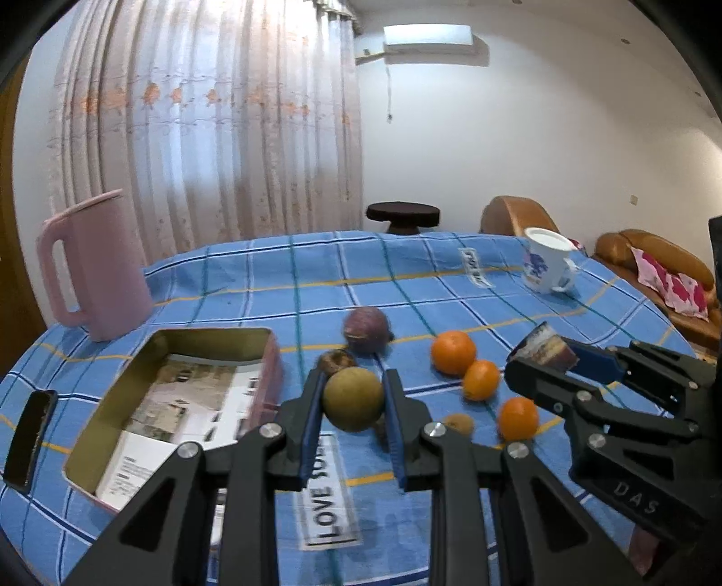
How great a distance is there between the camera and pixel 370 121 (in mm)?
2168

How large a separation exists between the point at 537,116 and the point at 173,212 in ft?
9.390

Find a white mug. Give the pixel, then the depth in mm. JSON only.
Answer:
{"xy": [546, 261], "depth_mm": 378}

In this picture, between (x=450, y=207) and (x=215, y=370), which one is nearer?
(x=215, y=370)

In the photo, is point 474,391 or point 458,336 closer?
point 474,391

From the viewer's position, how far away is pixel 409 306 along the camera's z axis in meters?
0.374

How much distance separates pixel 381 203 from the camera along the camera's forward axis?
7.510 feet

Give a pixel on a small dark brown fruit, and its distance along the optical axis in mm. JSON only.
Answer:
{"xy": [337, 360], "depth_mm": 252}

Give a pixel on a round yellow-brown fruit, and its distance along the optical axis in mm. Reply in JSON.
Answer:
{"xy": [353, 398], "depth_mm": 101}

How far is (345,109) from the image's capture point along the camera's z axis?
192.6 cm

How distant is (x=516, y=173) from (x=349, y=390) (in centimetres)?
270.5

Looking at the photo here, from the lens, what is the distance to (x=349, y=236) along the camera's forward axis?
1.544ft

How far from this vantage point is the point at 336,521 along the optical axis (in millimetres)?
136

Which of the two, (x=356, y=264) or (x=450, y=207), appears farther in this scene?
(x=450, y=207)

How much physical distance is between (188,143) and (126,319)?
3.313 ft

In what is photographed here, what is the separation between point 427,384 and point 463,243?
32.8cm

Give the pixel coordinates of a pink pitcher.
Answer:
(97,270)

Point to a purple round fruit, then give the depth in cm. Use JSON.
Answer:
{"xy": [366, 328], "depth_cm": 26.9}

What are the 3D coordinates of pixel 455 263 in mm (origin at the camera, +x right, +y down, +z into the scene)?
(181, -79, 459)

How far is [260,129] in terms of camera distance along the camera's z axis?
1.192 meters

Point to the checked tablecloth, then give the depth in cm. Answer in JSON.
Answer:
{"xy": [280, 289], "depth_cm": 41.8}

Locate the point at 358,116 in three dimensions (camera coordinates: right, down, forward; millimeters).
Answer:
(52, -1778, 2102)

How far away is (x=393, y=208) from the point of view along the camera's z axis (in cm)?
211.5
